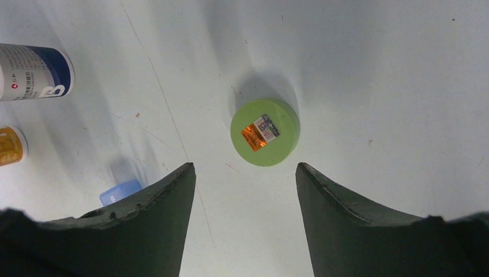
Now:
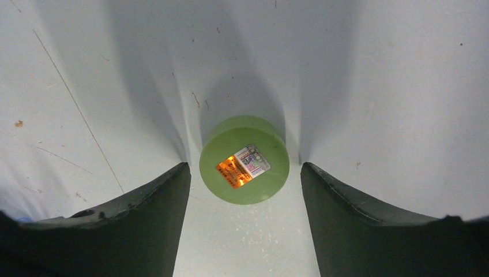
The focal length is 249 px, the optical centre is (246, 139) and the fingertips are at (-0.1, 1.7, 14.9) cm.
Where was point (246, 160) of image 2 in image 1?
[262, 127]
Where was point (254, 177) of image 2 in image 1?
[268, 142]
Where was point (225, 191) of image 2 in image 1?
[248, 153]
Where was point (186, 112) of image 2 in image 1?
[227, 100]
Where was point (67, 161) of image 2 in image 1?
[159, 139]
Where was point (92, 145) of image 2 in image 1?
[173, 128]
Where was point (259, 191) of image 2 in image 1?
[273, 154]
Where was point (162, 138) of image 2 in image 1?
[213, 120]
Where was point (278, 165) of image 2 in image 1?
[285, 133]
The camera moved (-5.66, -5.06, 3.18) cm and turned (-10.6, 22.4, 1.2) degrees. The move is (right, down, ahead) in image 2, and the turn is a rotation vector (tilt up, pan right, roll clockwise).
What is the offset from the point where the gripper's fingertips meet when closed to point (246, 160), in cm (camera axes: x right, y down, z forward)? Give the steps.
Same point in image 1: (262, 127)
Lens distortion: small
Corrected for the turn = (262, 127) rotated by (10.6, -22.4, -1.2) degrees = (160, 78)
Disparity in x = 160 − 246 = -86 px
Pixels from centre = 160 − 246 = -86 px
Depth = (focal length × move right − pixels from centre × move ahead) / disparity = (249 × (-5.66) − (-86) × 3.18) / (-86) = (-1409.34 − (-273.48)) / (-86) = -1135.86 / (-86) = 13.2 cm
Right of the camera = (x − centre x) × depth / focal length = (246 − 246) × 13.2 / 249 = 0.0 cm
Down from the camera = (y − centre y) × depth / focal length = (160 − 139) × 13.2 / 249 = 1.1 cm
From the fingertips = (right, down, depth) − fingertips = (0.0, 1.1, 13.2) − (-0.1, 1.7, 14.9) = (0.1, -0.6, -1.7) cm
Between the fingers? maybe
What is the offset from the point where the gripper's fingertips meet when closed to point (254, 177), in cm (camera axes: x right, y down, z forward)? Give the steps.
Same point in image 1: (268, 142)
Lens distortion: small
Corrected for the turn = (268, 142) rotated by (10.6, -22.4, -1.2) degrees = (167, 95)
Disparity in x = 167 − 254 = -87 px
Pixels from centre = 167 − 246 = -79 px
Depth = (focal length × move right − pixels from centre × move ahead) / disparity = (249 × (-5.66) − (-79) × 3.18) / (-87) = (-1409.34 − (-251.22)) / (-87) = -1158.12 / (-87) = 13.3 cm
Right of the camera = (x − centre x) × depth / focal length = (254 − 246) × 13.3 / 249 = 0.4 cm
Down from the camera = (y − centre y) × depth / focal length = (177 − 139) × 13.3 / 249 = 2.0 cm
From the fingertips = (right, down, depth) − fingertips = (0.4, 2.0, 13.3) − (-0.1, 1.7, 14.9) = (0.5, 0.3, -1.6) cm
Between the fingers? maybe
